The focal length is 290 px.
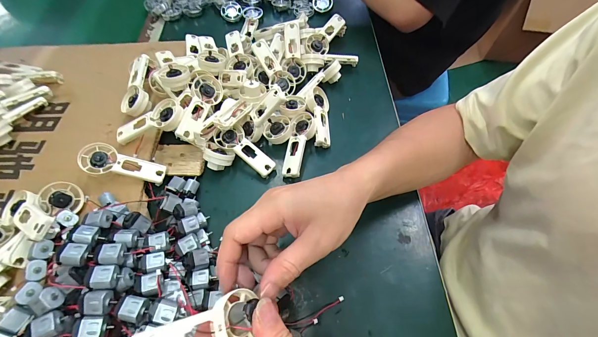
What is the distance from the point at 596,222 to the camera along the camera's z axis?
0.20m

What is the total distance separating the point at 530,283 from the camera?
0.882 ft

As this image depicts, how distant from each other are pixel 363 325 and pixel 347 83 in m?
0.34

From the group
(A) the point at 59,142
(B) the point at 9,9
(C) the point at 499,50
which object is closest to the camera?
(A) the point at 59,142

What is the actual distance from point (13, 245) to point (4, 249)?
0.43 inches

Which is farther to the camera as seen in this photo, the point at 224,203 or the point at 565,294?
the point at 224,203

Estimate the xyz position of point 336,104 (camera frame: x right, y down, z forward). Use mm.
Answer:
(58, -97, 434)

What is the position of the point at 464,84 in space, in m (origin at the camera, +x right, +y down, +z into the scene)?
(0.924, -0.465, 1.594)

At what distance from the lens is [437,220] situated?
0.49 m

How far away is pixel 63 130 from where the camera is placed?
0.40m

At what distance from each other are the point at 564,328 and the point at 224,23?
0.63 m

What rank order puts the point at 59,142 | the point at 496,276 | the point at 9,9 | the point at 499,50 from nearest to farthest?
the point at 496,276, the point at 59,142, the point at 9,9, the point at 499,50

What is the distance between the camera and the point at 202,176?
1.231 ft

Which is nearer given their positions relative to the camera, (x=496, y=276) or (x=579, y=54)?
(x=579, y=54)

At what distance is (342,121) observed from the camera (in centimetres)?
42.8

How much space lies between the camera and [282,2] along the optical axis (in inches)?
22.03

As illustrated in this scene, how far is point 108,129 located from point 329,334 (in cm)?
38.3

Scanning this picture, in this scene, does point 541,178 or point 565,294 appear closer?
point 565,294

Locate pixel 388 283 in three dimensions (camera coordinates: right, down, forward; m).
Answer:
(0.097, 0.125, 0.310)

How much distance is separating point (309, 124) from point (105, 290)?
0.28 meters

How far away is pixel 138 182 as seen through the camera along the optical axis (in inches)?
13.82

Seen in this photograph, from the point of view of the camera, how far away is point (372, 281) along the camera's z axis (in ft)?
1.02

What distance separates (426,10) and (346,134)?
252 mm
